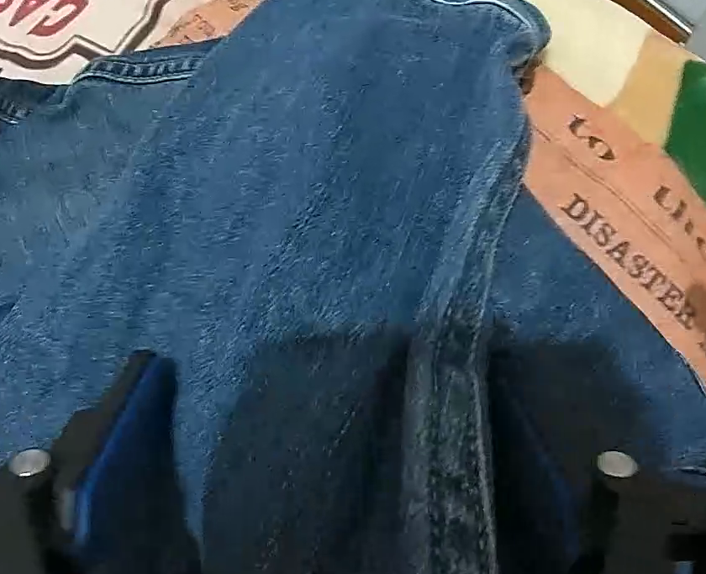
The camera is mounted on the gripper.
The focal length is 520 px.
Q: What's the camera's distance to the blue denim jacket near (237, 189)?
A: About 0.131 metres.
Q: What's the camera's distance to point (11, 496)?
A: About 0.062 metres.
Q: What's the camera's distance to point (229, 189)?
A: About 0.132 metres.
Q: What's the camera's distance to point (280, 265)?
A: About 0.122 metres.
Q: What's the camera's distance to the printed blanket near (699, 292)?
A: About 0.162 metres.
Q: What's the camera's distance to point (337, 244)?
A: About 0.124 metres.
